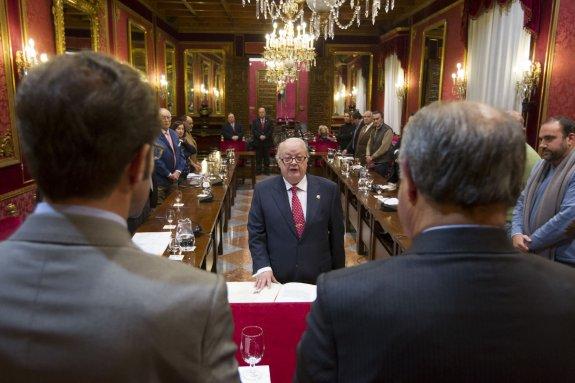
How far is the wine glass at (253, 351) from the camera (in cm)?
147.6
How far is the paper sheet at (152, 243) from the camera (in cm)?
294.1
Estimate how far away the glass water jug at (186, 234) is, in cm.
286.1
